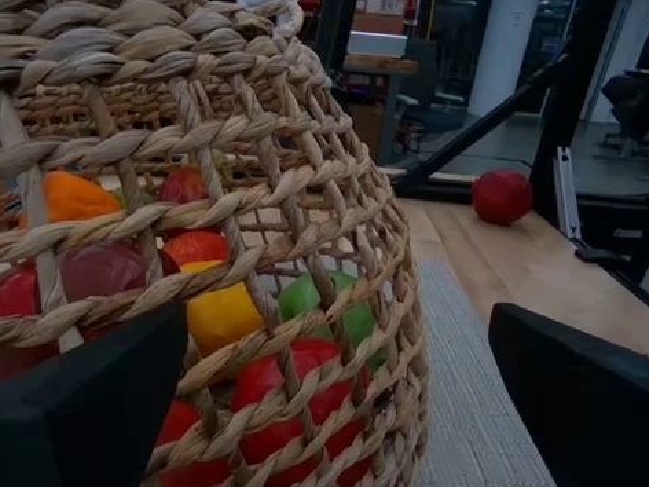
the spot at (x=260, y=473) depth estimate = 15.7 centimetres
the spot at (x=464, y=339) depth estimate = 40.8 centimetres
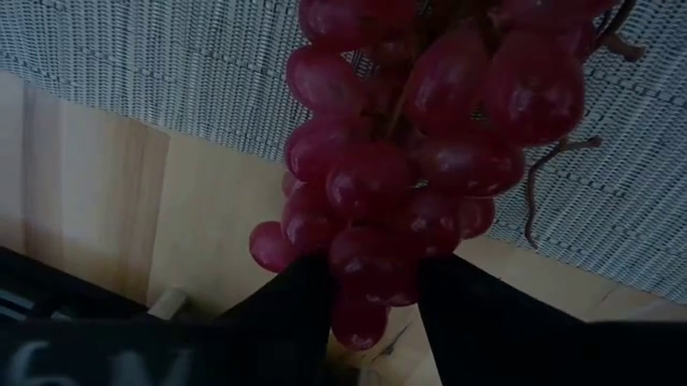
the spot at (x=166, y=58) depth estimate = 11.8 centimetres
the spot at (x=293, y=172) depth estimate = 9.4 centimetres
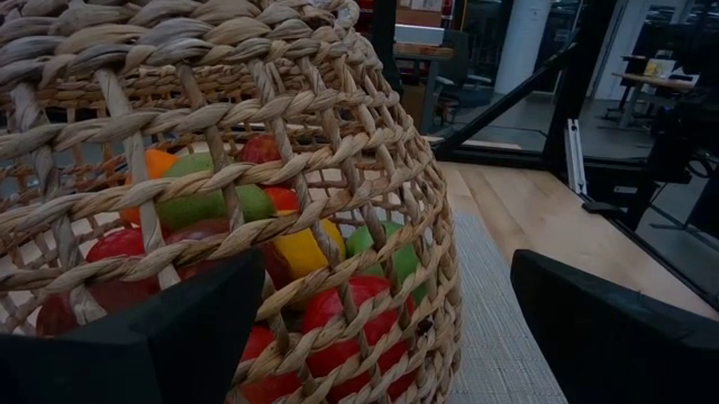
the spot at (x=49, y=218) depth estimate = 13.1 centimetres
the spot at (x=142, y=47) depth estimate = 13.5 centimetres
